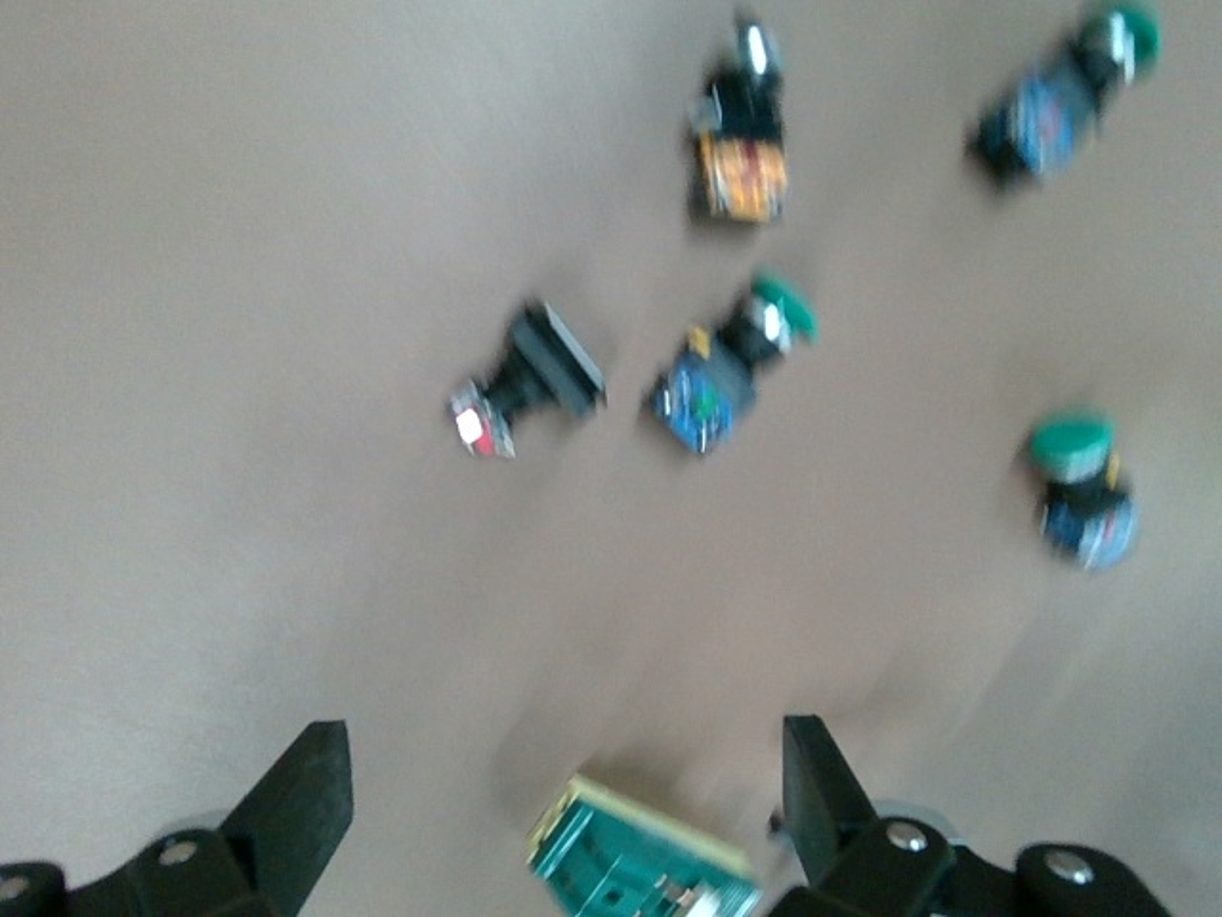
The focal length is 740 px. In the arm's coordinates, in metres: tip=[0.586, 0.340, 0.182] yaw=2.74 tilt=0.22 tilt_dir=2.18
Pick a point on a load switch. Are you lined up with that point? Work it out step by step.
Load switch: at (638, 870)
Going straight down, the gripper lands at: (512, 500)
Error right in the image ≈ 0.050 m
Error up in the image ≈ -0.173 m
Image right, in the arm's axes = (cos(yaw), sin(yaw)) = (cos(2.74), sin(2.74)) = (-0.920, 0.391)
Image up, in the arm's axes = (-sin(yaw), cos(yaw)) = (-0.391, -0.920)
Move = error right × image right + error up × image up = 0.050 × (-0.920, 0.391) + (-0.173) × (-0.391, -0.920) = (0.022, 0.179) m
New position = tip + move = (0.586, 0.340) + (0.022, 0.179) = (0.608, 0.519) m
Distance to move = √(0.022² + 0.179²) = 0.180 m
Lined up (within 0.02 m)? 0.180 ≥ 0.02, so no
